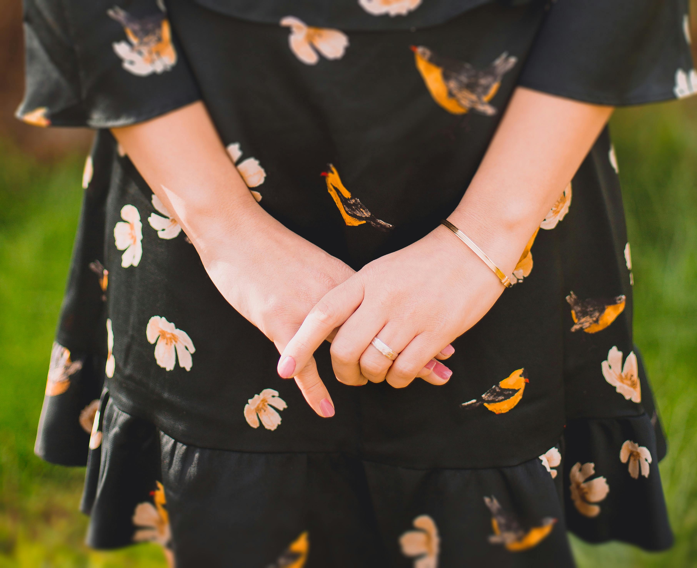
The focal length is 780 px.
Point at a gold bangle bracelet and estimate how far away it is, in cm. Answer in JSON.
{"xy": [478, 252], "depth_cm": 49.1}
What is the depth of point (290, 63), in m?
0.487
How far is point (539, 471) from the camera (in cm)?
54.9
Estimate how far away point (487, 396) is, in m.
0.540
